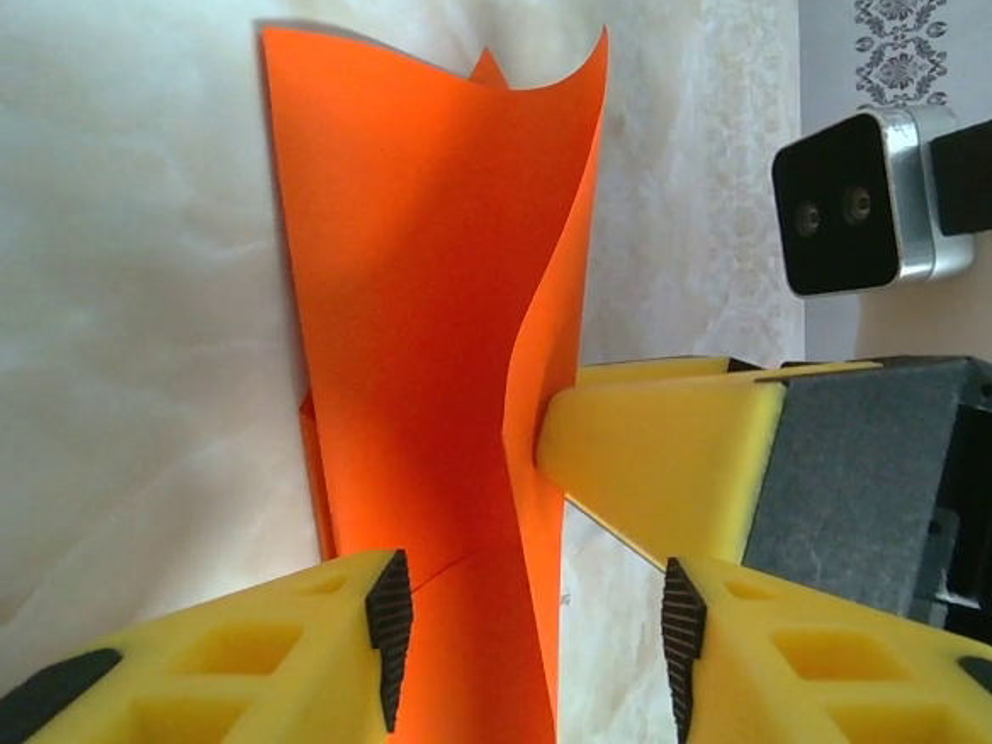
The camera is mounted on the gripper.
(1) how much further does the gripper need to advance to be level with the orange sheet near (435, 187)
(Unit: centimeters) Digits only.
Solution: 6.9
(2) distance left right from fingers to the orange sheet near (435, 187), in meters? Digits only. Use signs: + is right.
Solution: -0.021
